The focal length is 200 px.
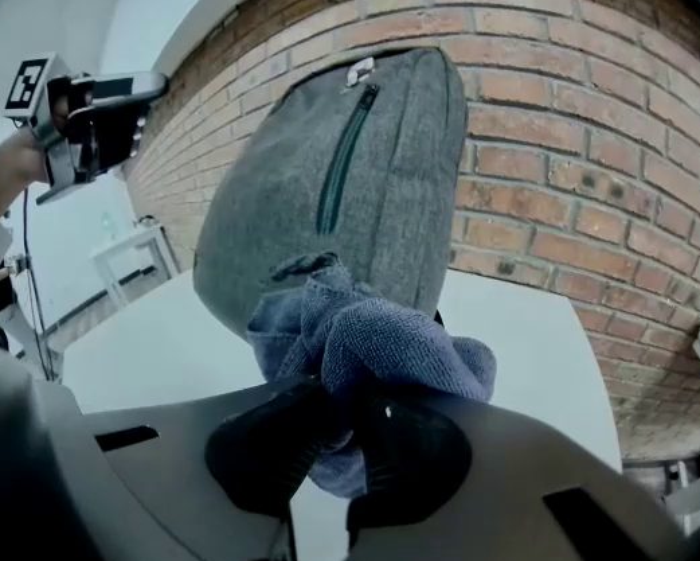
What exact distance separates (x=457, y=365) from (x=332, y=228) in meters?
0.11

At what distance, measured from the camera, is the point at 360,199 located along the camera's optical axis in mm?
129

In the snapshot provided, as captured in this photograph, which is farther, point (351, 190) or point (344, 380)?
point (351, 190)

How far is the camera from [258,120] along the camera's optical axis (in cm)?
40.3

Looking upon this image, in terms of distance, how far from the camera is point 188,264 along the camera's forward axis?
3.781 feet

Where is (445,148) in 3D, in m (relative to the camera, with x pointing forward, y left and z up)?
(0.140, -0.078, 0.106)

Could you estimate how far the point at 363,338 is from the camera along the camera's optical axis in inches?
3.32

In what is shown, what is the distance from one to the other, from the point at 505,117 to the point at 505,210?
5.73 inches

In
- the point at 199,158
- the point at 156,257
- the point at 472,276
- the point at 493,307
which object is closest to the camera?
the point at 493,307

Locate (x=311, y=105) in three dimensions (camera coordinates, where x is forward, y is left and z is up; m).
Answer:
(0.224, 0.051, 0.239)

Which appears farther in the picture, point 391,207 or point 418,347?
point 391,207

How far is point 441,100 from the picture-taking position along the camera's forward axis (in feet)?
0.46

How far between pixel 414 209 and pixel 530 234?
0.948 ft

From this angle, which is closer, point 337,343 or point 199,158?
point 337,343

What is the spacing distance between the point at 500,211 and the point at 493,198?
2.5 cm

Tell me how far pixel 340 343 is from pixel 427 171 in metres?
0.13

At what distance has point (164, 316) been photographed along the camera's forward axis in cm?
29.2

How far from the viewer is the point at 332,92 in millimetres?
217

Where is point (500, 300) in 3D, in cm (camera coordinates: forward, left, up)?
(28.9, -24.3, -3.3)

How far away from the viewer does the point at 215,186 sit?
0.61 m

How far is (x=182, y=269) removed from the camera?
131.1 centimetres

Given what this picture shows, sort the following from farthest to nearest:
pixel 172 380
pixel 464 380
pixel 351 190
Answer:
pixel 172 380 → pixel 351 190 → pixel 464 380
